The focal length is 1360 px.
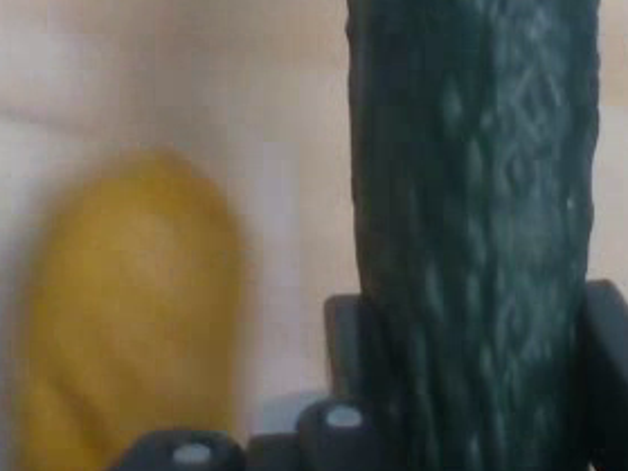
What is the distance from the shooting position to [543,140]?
0.167 meters

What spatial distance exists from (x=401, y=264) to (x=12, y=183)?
186mm

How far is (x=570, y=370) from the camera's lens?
0.169 m

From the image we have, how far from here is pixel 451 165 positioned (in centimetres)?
16.6

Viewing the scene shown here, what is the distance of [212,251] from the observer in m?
0.282

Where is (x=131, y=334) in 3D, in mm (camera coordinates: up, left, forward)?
(-20, 37, 274)

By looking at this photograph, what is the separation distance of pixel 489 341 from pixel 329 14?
0.638ft

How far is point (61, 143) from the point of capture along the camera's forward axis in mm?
336

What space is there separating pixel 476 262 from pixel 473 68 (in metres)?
0.023

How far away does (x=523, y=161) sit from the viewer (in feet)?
0.545

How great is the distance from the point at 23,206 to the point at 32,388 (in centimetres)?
7.2

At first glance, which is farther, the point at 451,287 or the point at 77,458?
the point at 77,458

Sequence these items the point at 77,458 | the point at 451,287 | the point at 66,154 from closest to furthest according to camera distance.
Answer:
the point at 451,287 < the point at 77,458 < the point at 66,154

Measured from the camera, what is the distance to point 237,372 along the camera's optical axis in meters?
0.283

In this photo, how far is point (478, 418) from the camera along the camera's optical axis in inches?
6.46

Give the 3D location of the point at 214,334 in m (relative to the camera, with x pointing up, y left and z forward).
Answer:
(-0.020, 0.020, 0.279)

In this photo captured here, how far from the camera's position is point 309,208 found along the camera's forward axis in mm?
337

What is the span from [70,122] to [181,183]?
0.064 meters

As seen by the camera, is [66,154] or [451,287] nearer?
[451,287]

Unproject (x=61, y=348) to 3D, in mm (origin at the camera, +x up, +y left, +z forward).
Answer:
(-23, 51, 273)

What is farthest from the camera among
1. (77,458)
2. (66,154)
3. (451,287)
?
(66,154)

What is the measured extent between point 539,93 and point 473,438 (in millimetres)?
42
